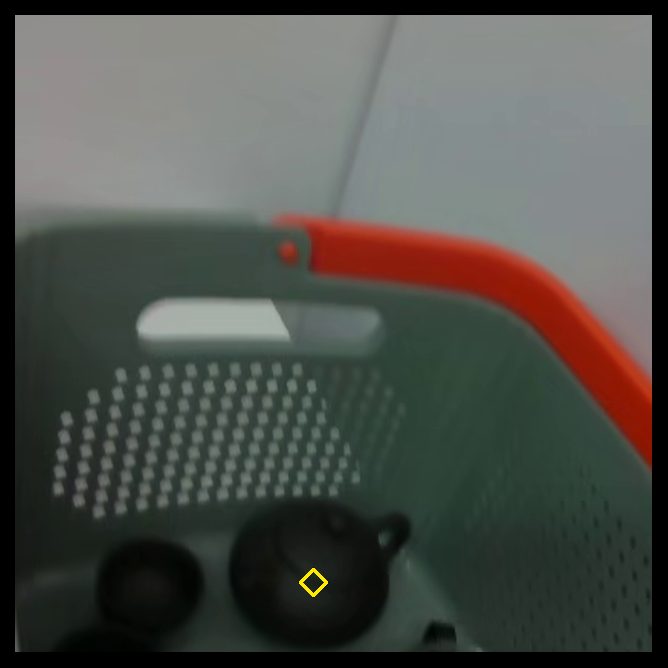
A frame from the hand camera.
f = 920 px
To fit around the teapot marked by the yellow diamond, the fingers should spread 7.7 centimetres.
